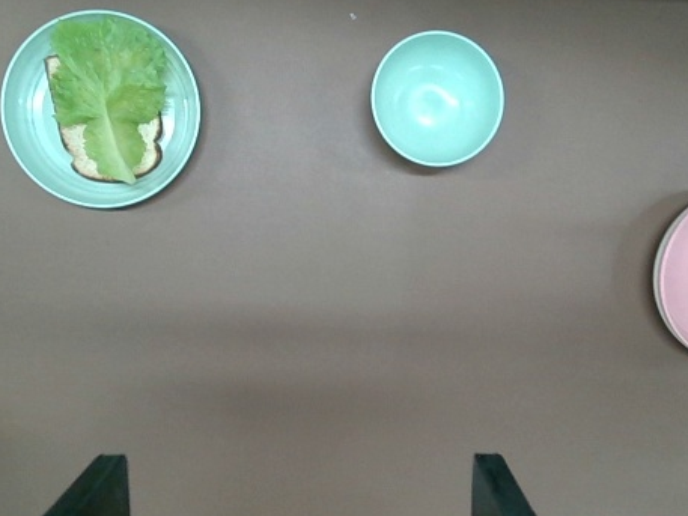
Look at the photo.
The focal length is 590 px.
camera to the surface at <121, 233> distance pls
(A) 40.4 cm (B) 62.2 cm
B

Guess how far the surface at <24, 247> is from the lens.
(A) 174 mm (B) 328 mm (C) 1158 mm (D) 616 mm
D

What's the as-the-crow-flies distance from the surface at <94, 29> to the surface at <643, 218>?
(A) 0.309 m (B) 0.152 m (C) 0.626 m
C

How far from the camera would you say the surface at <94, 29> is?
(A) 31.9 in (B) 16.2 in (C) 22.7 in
C

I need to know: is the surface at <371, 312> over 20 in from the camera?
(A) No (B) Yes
B

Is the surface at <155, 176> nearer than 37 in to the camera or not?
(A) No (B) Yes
B

